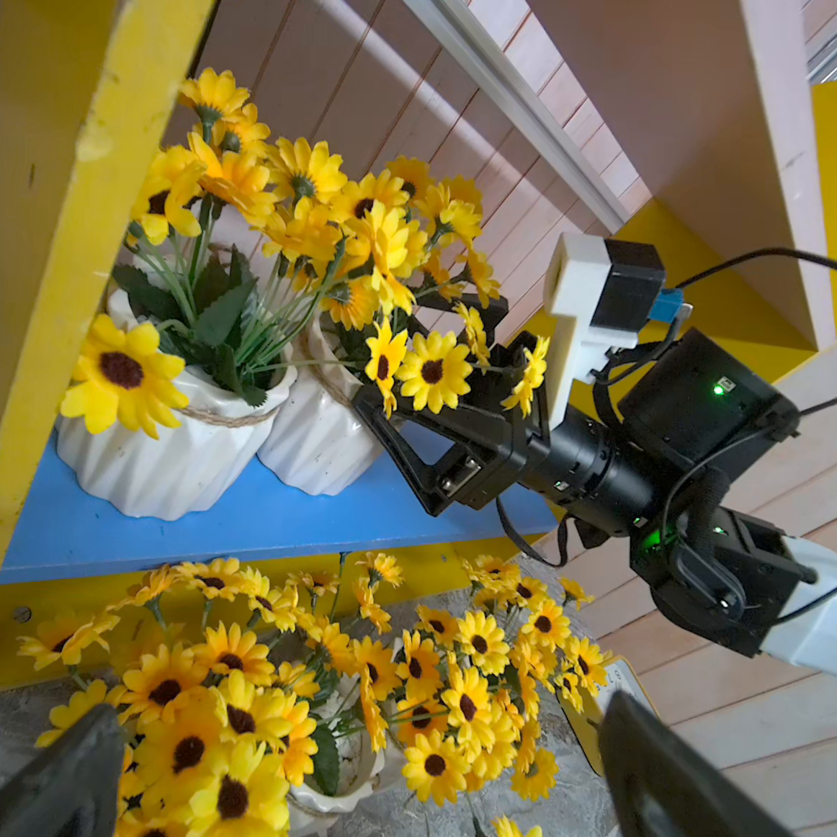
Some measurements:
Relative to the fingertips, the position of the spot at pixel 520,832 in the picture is lower.
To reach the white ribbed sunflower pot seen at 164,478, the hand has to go left.
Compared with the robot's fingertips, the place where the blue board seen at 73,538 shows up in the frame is higher.
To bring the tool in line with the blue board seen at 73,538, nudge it left.
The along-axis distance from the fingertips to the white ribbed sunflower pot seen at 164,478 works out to 0.118 metres.
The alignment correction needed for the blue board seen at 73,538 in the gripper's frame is 0.120 metres left and 0.037 metres down.
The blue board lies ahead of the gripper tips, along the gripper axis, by 0.102 metres.
